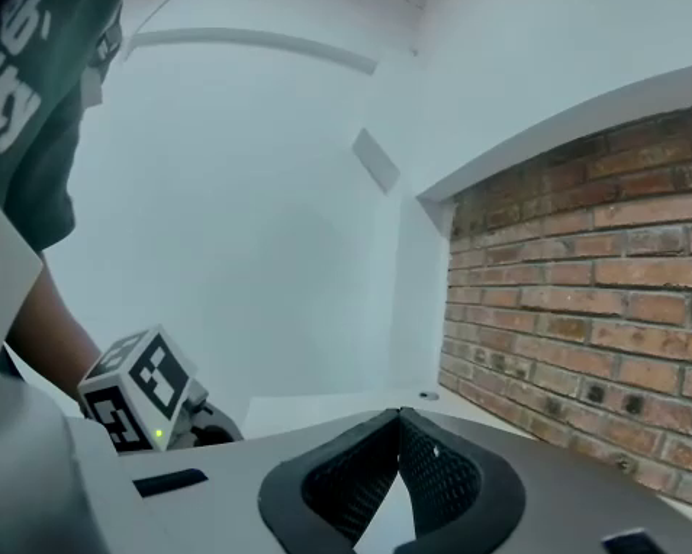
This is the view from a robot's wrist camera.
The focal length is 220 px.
- Depth reading at pixel (312, 266)?
- 0.811 m
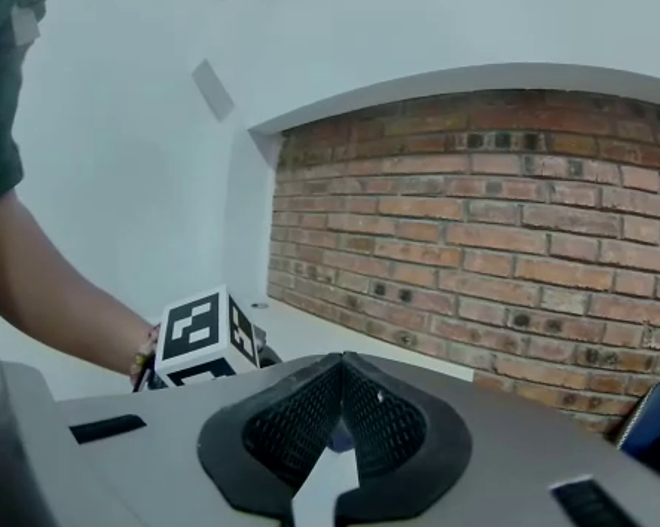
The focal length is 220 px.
- Depth reading at pixel (253, 242)?
- 0.886 m
